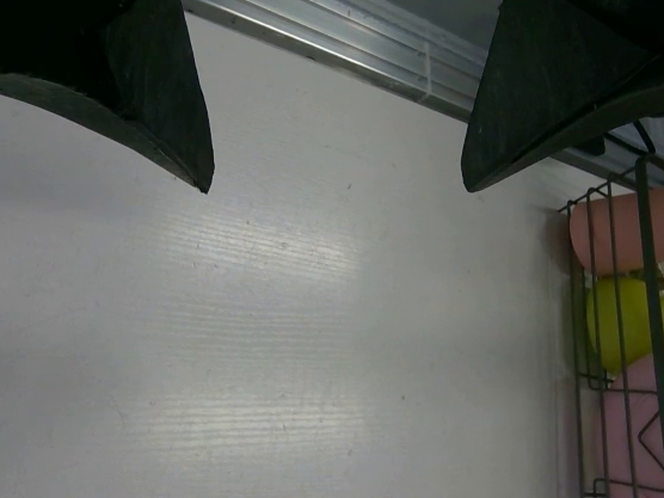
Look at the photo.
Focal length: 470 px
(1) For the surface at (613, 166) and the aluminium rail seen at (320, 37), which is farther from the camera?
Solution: The surface at (613, 166).
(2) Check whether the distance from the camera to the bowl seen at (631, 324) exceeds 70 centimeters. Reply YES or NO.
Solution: NO.
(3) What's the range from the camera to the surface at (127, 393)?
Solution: 28.1 centimeters.
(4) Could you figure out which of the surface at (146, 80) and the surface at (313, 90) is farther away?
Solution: The surface at (313, 90).
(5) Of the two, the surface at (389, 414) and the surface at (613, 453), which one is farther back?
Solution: The surface at (613, 453).
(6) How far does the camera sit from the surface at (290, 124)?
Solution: 38.2 centimeters.
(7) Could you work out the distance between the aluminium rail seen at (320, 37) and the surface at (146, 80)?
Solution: 36.6 centimeters.
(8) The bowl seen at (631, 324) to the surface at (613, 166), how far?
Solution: 27.4 centimeters.
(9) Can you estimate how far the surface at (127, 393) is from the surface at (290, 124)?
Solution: 23.3 centimeters.
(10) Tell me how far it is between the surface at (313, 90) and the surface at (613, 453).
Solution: 42.7 centimeters.
